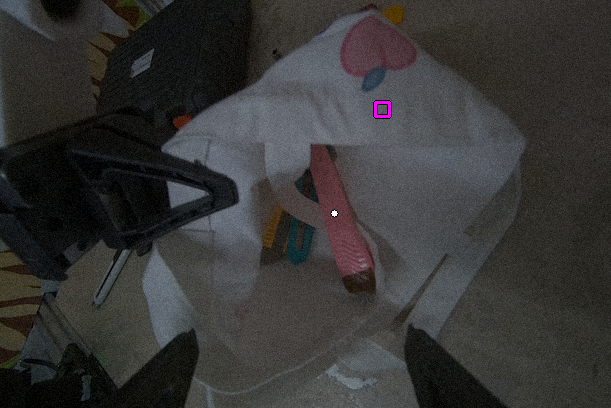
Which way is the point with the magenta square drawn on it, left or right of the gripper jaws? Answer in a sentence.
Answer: To grasp the point with the magenta square drawn on it, the jaws have to slide right.
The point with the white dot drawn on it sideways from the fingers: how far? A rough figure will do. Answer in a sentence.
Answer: To be in line with the point with the white dot drawn on it, the fingertips should slide 35 millimetres right.
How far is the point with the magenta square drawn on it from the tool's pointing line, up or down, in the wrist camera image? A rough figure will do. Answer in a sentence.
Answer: The end-effector-frame vertical offset from the gripper line to the point with the magenta square drawn on it comes out to 78 millimetres up.
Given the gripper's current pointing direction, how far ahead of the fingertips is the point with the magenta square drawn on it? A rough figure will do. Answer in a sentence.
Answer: The axial distance from the jaws to the point with the magenta square drawn on it is 53 millimetres.
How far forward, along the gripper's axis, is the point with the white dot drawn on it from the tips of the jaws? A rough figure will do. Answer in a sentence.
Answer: The along-axis distance from the fingertips to the point with the white dot drawn on it works out to 154 millimetres.
